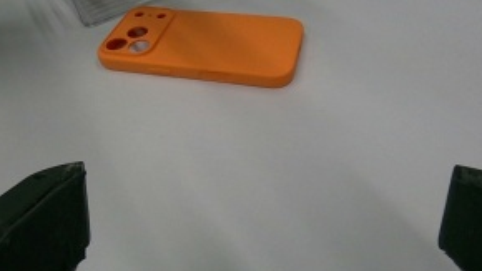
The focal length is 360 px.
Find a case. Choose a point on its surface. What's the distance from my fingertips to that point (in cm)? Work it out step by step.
Where the fingertips would meet: pixel (256, 167), depth ≈ 11.2 cm
Case: pixel (203, 47), depth ≈ 26.9 cm
Forward = object depth − fingertip depth = 26.9 − 11.2 = 15.7 cm
Right of the fingertips ≈ -2.7 cm
Down from the fingertips ≈ -8.0 cm
Distance = √(forward² + right² + down²) = √(15.7² + (-2.7)² + (-8.0)²) = 17.8 cm
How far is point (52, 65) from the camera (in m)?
0.293
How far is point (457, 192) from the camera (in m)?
0.079
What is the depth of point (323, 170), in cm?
20.3
